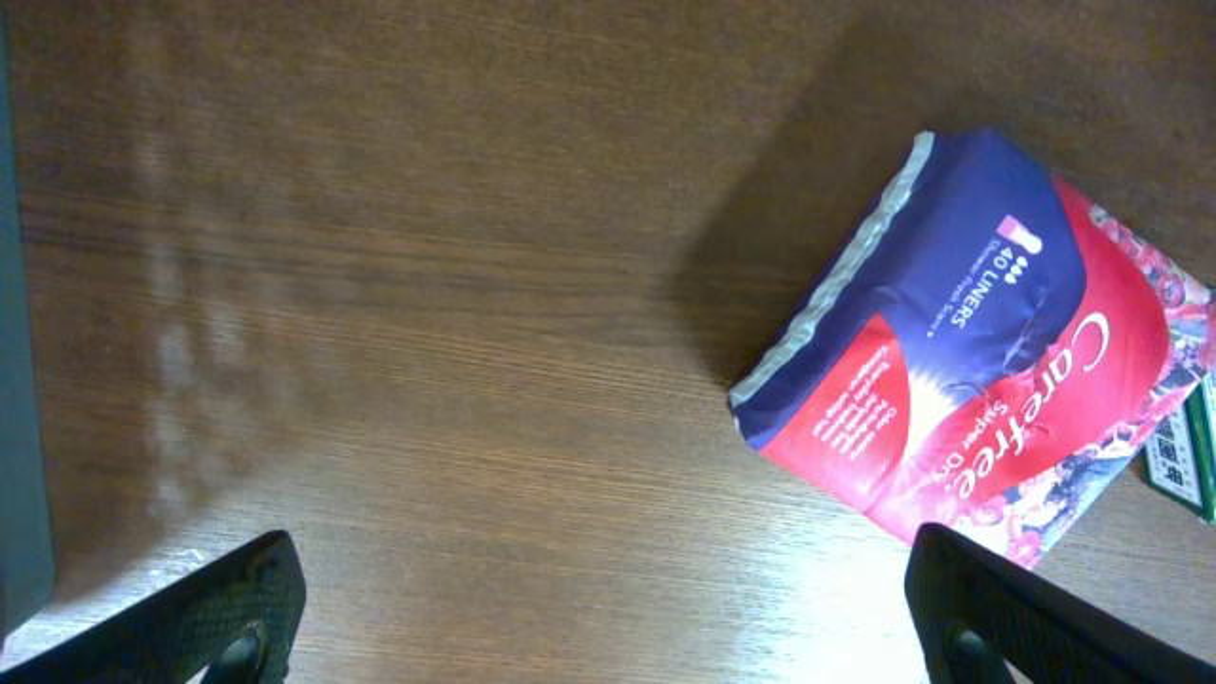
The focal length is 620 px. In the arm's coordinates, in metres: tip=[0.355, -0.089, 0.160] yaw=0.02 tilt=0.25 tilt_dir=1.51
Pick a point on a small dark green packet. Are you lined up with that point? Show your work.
Small dark green packet: at (1180, 449)
Spot straight below the gripper: (599, 341)
Error right in the picture ≈ 0.236 m
Error up in the picture ≈ -0.038 m
Picture right, in the arm's axes = (cos(yaw), sin(yaw)) = (cos(0.02), sin(0.02)) = (1.000, 0.020)
Picture up, in the arm's axes = (-sin(yaw), cos(yaw)) = (-0.020, 1.000)
Move = error right × picture right + error up × picture up = 0.236 × (1.000, 0.020) + (-0.038) × (-0.020, 1.000) = (0.237, -0.033) m
Goal = tip + move = (0.355, -0.089) + (0.237, -0.033) = (0.592, -0.122) m
Length of the move = √(0.237² + (-0.033)²) = 0.239 m
Lined up (within 0.02 m)? 0.239 ≥ 0.02, so no
